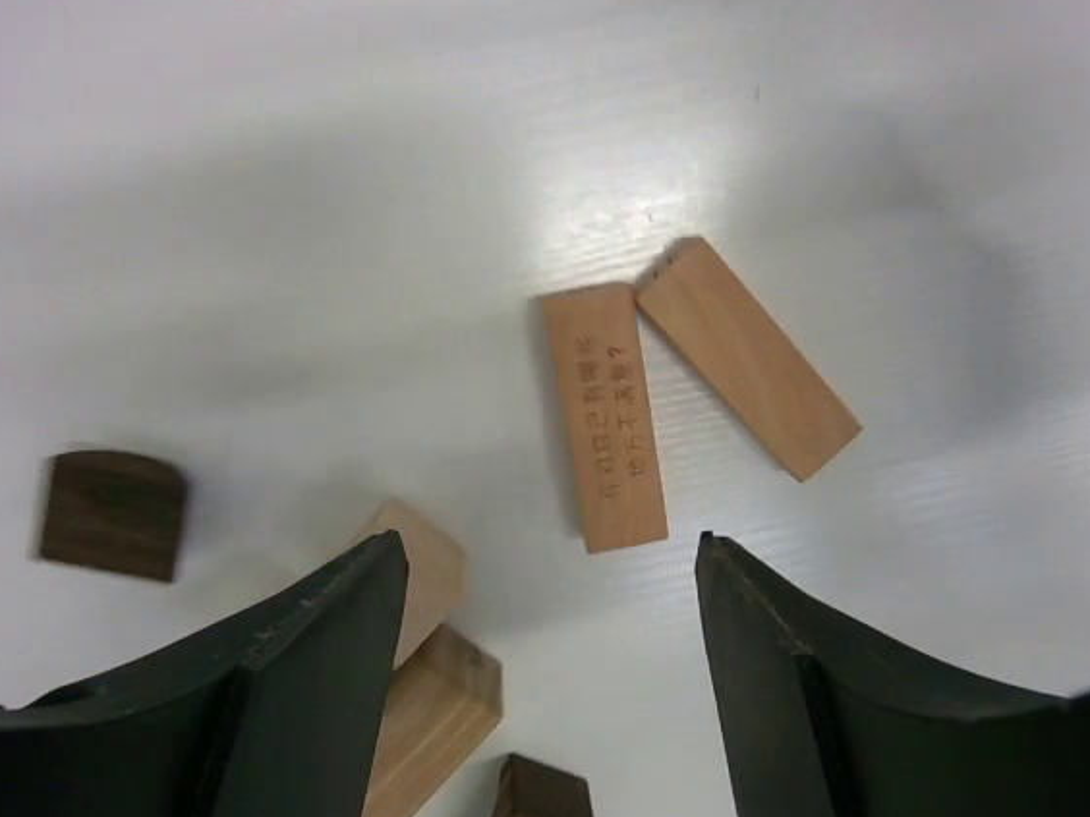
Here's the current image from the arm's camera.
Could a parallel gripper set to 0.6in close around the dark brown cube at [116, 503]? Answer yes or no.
No.
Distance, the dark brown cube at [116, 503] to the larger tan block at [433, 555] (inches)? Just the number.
3.3
